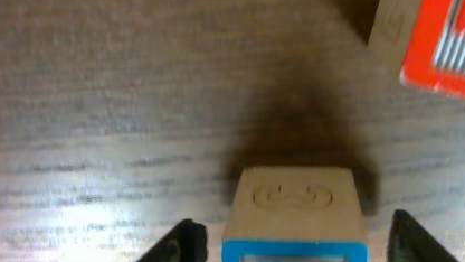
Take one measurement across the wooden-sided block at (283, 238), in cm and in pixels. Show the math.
True span ≈ 2.8 cm
Endpoints: (224, 238), (363, 238)
Span in pixels = 363 - 224 = 139 px
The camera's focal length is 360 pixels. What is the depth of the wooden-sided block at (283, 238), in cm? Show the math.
Distance from the camera = focal length × true span / span in pixels = 360 × 2.8 / 139 = 7.3 cm
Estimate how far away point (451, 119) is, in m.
0.094
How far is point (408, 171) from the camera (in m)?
0.100
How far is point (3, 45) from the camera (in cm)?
9.4
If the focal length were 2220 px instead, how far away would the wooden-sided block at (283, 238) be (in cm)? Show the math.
Distance from the camera = focal length × true span / span in pixels = 2220 × 2.8 / 139 = 44.7 cm
